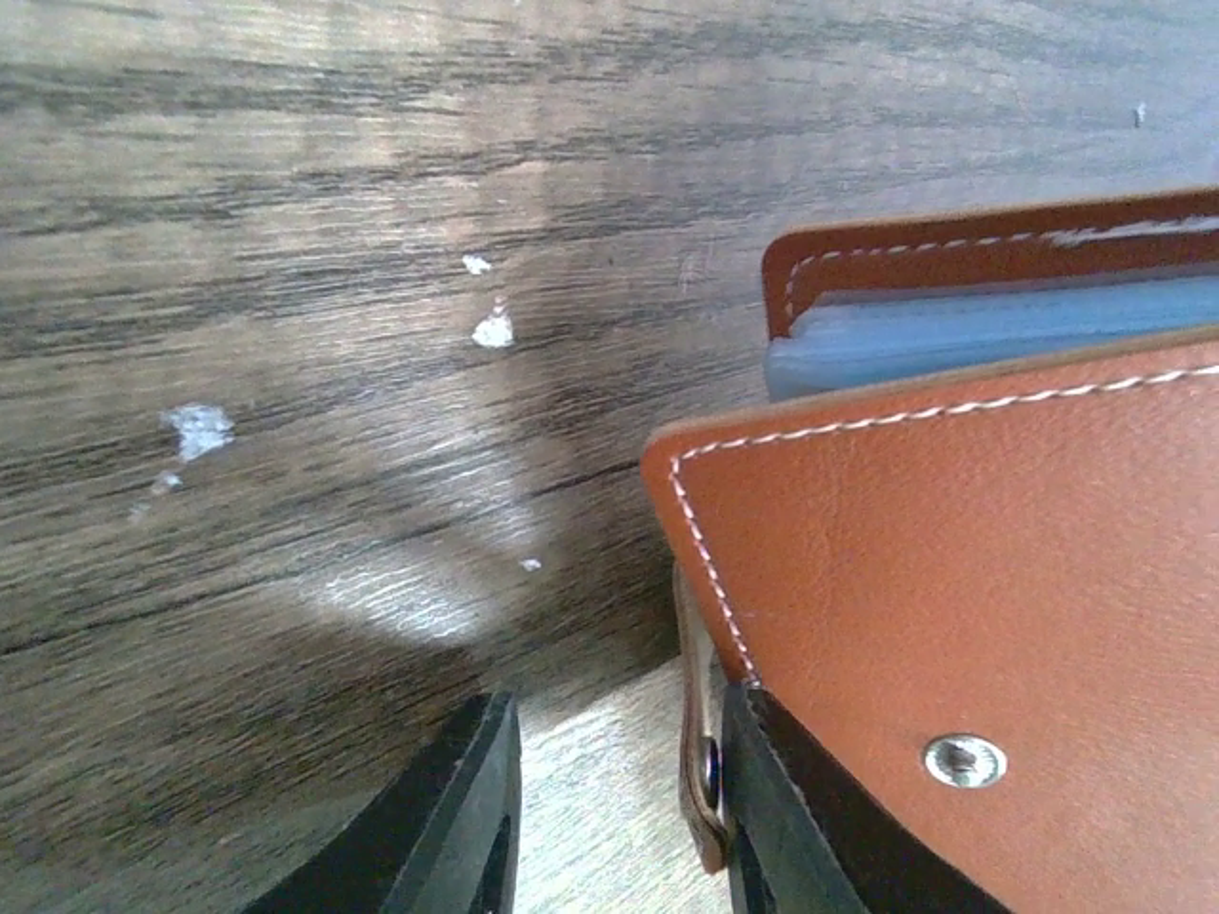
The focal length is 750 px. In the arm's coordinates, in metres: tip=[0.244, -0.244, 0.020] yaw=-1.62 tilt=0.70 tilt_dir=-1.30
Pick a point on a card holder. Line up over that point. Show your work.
Card holder: at (966, 543)
Going straight down, the gripper lands at: (562, 693)
Error right in the image ≈ 0.016 m
Error up in the image ≈ 0.031 m
Image right, in the arm's axes = (cos(yaw), sin(yaw)) = (cos(-1.62), sin(-1.62)) = (-0.049, -0.999)
Image up, in the arm's axes = (-sin(yaw), cos(yaw)) = (0.999, -0.049)
Move = error right × image right + error up × image up = 0.016 × (-0.049, -0.999) + 0.031 × (0.999, -0.049) = (0.030, -0.018) m
Goal = tip + move = (0.244, -0.244) + (0.030, -0.018) = (0.274, -0.262) m
Distance to move = √(0.030² + (-0.018)²) = 0.035 m
Lined up before the move (within 0.02 m)? 0.035 ≥ 0.02, so no
